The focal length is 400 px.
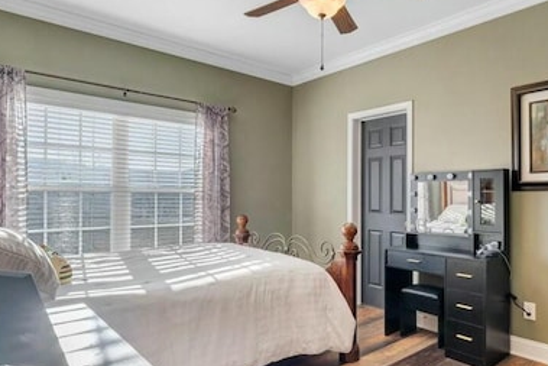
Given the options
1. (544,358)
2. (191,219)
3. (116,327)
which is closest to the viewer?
(116,327)

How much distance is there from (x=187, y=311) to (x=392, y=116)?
281cm

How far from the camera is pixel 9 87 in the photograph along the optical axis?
3476mm

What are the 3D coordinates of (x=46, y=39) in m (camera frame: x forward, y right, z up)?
(3.71, -1.83, 1.18)

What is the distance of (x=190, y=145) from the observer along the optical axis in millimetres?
4403

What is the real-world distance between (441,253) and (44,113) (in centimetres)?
346

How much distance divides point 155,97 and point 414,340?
10.8ft

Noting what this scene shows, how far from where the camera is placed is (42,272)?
6.17ft

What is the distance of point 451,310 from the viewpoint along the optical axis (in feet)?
9.11

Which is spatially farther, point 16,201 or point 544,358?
point 16,201

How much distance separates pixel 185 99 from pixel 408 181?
242cm

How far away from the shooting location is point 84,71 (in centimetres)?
385

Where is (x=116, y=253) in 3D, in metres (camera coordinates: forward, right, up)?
(3.41, -1.22, -0.57)

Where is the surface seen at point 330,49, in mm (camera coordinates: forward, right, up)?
(4201, 619, 1396)

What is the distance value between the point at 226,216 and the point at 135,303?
2.37 m

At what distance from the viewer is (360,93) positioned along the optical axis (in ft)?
13.9

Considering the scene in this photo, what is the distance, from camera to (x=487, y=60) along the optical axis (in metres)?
3.01

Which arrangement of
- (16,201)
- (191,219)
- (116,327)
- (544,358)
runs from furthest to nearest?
(191,219), (16,201), (544,358), (116,327)

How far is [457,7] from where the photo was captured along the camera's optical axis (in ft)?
10.1

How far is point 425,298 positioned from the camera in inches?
121

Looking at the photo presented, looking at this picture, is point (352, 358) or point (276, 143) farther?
point (276, 143)

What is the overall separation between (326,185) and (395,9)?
209 cm

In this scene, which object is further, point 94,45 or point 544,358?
point 94,45
